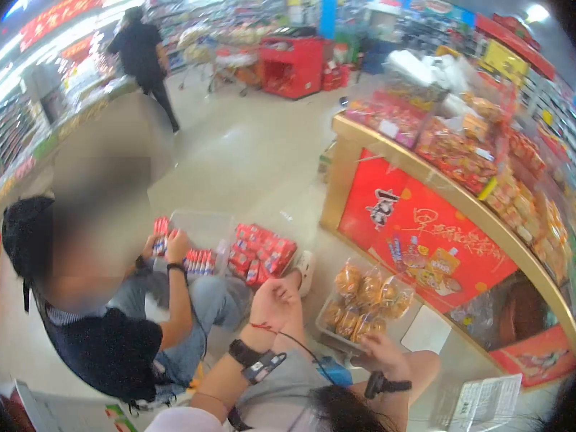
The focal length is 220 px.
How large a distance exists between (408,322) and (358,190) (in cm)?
78.3

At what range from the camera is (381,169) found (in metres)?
0.801

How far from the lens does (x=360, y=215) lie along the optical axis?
1074 millimetres

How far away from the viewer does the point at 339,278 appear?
72.5cm

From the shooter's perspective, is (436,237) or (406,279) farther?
(406,279)

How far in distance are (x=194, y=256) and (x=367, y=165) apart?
82.3 cm

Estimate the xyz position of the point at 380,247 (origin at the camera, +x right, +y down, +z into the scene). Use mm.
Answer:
(481, 164, 1073)

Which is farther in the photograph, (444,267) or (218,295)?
(444,267)

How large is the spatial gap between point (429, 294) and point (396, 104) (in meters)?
0.997

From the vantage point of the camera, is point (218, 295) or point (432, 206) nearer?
point (218, 295)

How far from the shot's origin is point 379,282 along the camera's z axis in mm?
712

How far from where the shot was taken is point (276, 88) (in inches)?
100.68

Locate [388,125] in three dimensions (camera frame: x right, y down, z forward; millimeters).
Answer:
(372, -332, 708)

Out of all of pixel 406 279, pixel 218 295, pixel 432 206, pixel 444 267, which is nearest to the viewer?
pixel 218 295

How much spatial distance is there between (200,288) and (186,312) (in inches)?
3.29

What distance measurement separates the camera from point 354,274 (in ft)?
2.341

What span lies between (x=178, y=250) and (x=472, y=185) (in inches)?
39.01

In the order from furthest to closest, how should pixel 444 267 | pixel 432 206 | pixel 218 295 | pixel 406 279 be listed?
pixel 406 279, pixel 444 267, pixel 432 206, pixel 218 295

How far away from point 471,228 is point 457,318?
0.681 metres

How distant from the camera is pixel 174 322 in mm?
505

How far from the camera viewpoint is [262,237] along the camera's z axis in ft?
3.599

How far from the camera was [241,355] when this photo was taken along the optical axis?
0.322 metres

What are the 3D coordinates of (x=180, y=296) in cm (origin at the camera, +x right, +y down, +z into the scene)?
(-30.8, 23.2, 55.1)
